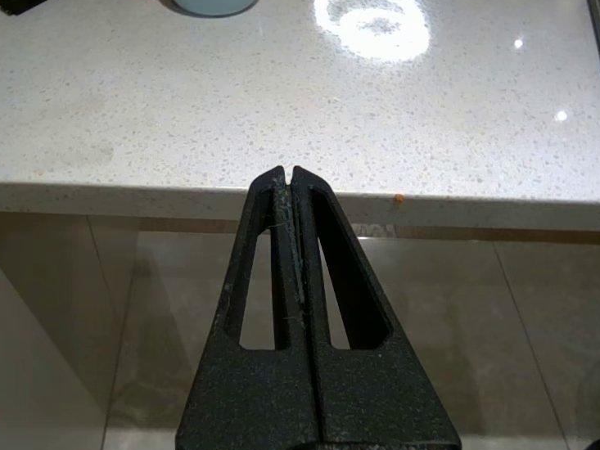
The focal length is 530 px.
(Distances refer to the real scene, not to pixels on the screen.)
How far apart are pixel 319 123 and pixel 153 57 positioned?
0.183 metres

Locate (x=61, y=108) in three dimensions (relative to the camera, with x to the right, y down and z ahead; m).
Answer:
(-0.210, -0.103, 0.448)

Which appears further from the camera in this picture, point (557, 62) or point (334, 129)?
point (557, 62)

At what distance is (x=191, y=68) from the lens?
508 mm

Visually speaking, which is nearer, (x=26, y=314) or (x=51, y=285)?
(x=26, y=314)

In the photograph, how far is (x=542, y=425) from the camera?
49.78 inches

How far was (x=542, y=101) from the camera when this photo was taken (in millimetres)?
537

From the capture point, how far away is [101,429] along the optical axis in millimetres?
1015

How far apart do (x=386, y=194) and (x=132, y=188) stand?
198mm

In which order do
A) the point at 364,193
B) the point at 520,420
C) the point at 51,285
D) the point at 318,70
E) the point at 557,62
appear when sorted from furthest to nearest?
the point at 520,420 → the point at 51,285 → the point at 557,62 → the point at 318,70 → the point at 364,193

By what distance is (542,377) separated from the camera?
1339mm

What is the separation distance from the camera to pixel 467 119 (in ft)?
1.647

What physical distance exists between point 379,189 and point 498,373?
106.5 cm

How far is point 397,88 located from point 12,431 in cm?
54.3

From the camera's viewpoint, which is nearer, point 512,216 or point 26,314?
point 512,216

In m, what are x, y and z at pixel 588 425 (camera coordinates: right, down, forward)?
(0.645, 0.453, 1.279)

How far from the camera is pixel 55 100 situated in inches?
17.92

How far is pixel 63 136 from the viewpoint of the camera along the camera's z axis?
0.426m

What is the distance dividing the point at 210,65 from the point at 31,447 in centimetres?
50.1

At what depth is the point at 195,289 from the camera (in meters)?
1.375

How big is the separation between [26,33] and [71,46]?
0.055 metres

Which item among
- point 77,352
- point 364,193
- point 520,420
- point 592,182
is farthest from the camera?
point 520,420

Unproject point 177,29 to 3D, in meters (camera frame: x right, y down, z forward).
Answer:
(-0.131, -0.208, 0.553)
